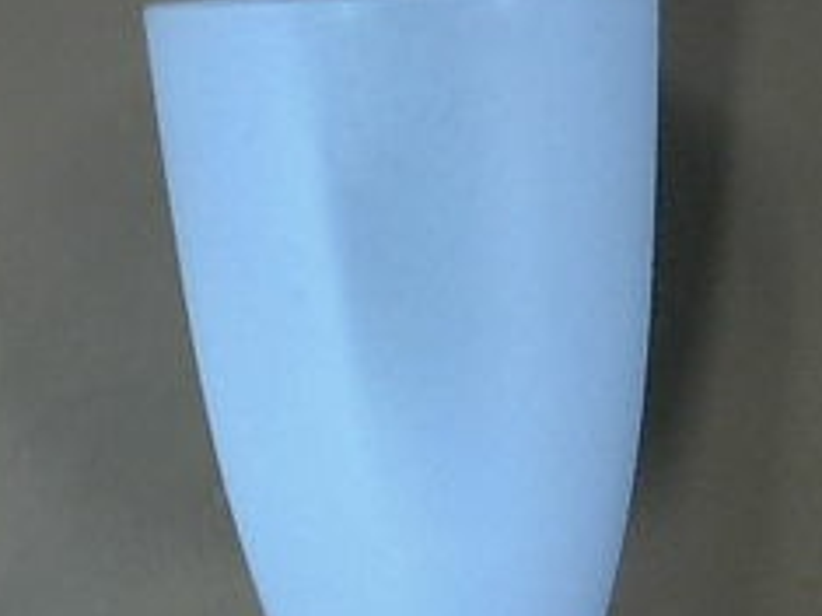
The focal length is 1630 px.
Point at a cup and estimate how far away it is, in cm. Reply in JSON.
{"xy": [414, 159], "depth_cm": 22.5}
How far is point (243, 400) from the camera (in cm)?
24.1
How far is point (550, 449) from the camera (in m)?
0.23
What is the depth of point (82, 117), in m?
0.29
